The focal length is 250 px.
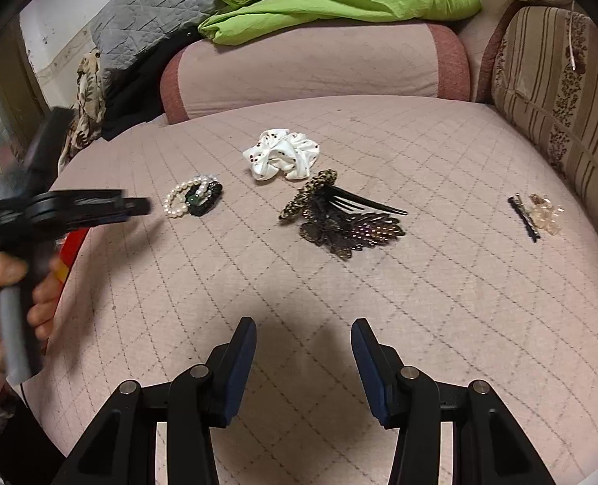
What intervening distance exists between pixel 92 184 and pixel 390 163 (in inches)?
23.52

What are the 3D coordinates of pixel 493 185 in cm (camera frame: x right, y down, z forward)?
(23.2, -7.3, 22.8)

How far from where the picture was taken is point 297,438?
118 millimetres

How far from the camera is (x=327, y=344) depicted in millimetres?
157

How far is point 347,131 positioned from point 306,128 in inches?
2.52

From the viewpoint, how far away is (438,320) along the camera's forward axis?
15.1cm

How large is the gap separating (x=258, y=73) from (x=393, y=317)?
559 mm

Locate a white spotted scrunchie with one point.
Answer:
(280, 159)

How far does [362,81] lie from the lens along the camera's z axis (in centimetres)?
45.8

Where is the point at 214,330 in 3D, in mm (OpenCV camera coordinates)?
(-65, 66, 175)

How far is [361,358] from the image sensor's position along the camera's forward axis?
96mm

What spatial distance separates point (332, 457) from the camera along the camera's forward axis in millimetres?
106

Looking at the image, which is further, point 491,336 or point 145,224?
point 145,224

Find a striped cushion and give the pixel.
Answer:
[571,87]

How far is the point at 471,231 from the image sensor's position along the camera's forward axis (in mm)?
193

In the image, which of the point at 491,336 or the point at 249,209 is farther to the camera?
the point at 249,209

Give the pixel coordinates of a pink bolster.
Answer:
(307, 65)

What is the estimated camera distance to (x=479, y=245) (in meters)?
0.183

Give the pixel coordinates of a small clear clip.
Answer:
(541, 218)

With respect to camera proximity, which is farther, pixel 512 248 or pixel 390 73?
pixel 390 73

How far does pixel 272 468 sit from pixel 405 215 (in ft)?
0.755
